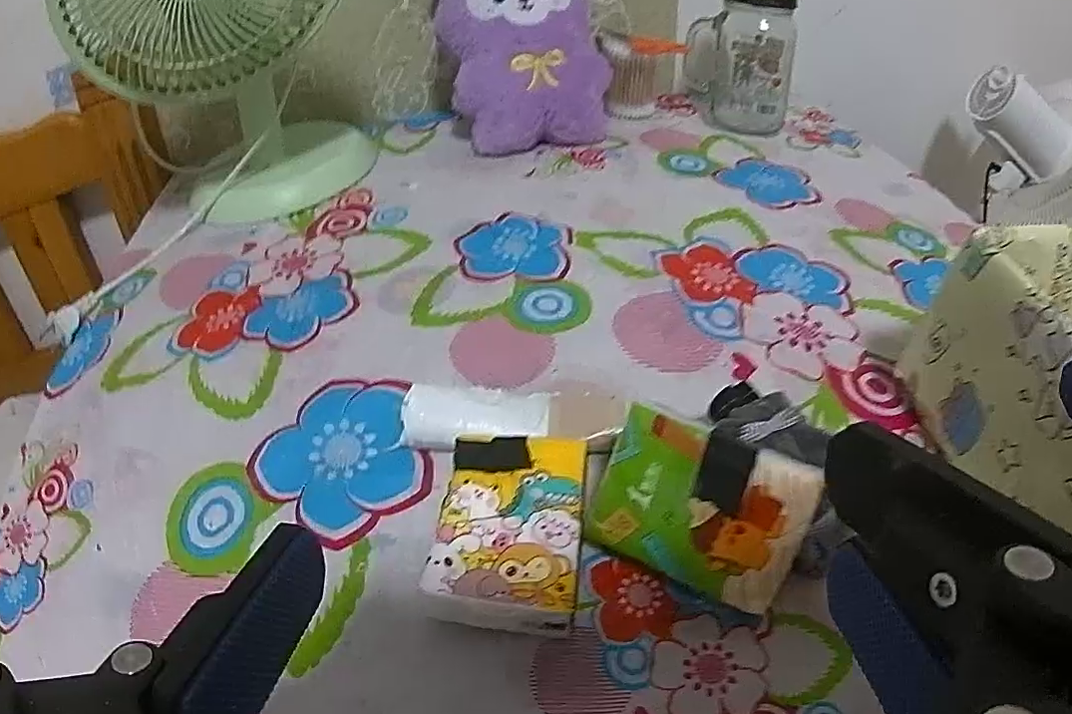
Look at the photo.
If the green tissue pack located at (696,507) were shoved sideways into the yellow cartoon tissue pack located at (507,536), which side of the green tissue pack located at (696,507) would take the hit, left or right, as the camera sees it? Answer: left
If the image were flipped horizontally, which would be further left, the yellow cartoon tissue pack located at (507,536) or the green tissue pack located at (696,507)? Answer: the green tissue pack
